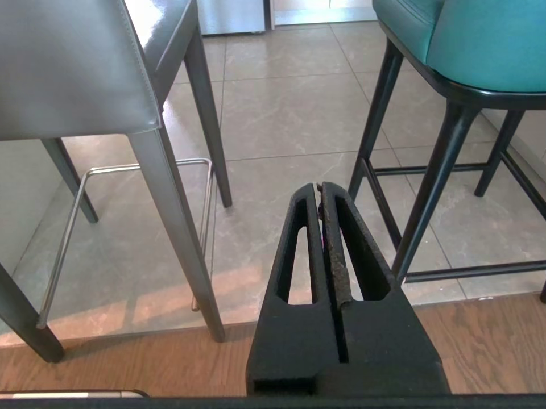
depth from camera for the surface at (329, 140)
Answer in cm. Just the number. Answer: 133.4
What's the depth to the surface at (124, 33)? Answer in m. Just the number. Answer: 0.375
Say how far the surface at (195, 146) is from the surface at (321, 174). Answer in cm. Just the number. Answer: 47.0
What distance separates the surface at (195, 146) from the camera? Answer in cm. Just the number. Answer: 134.3
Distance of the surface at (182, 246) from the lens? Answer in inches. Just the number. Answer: 23.3
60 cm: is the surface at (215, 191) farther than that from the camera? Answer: Yes
